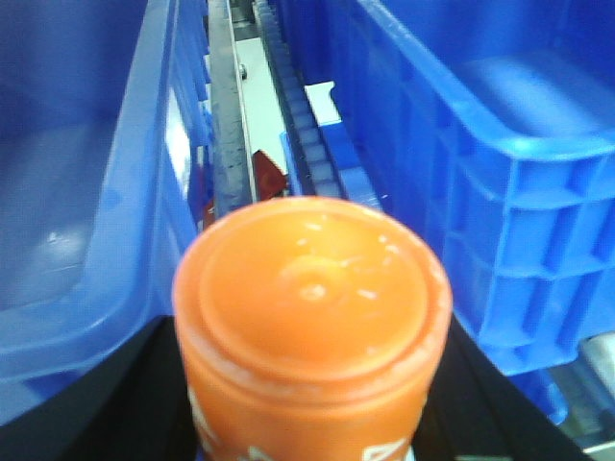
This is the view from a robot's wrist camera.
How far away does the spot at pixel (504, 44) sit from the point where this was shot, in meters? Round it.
0.61 m.

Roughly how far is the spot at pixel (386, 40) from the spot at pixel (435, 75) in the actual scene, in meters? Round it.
0.08 m.

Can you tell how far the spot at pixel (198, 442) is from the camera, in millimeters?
93 mm.

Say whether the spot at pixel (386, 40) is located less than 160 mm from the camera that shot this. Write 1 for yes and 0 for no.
0

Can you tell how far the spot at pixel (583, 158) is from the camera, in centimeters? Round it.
20 cm.

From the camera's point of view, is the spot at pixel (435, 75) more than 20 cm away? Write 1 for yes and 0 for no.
1

